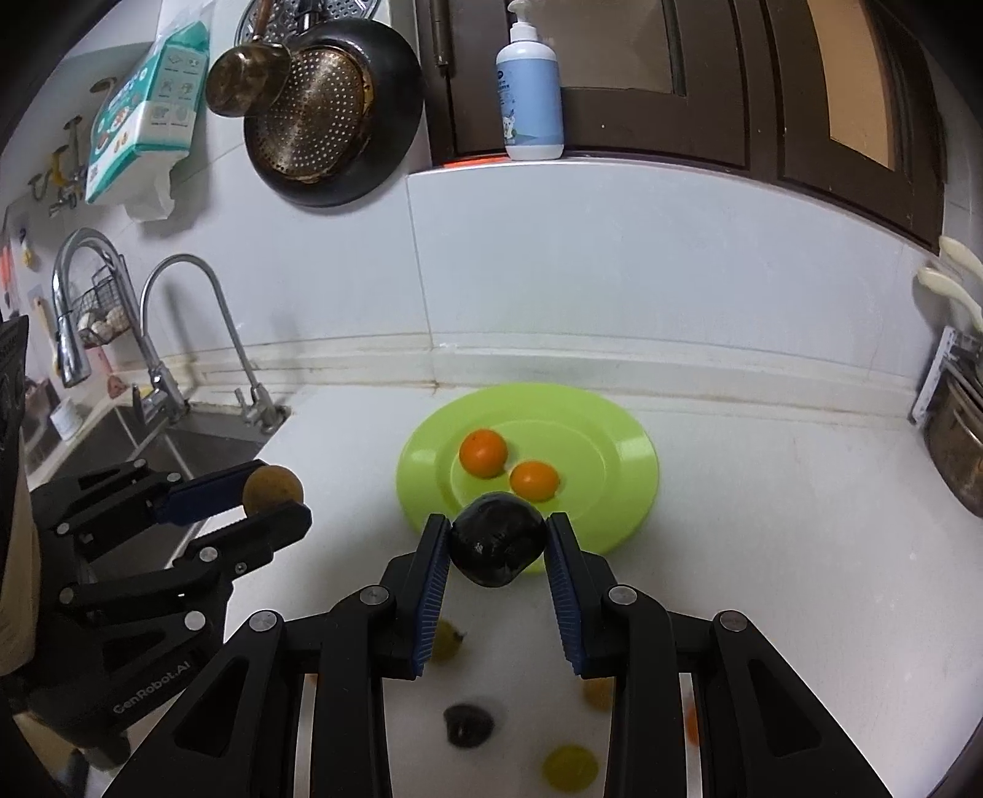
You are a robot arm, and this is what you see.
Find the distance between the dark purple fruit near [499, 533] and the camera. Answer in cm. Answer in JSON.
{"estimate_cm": 11}
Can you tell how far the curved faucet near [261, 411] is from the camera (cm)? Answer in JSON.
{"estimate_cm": 42}
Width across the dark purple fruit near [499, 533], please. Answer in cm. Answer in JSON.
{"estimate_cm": 3}
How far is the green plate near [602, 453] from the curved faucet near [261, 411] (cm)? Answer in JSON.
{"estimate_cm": 41}
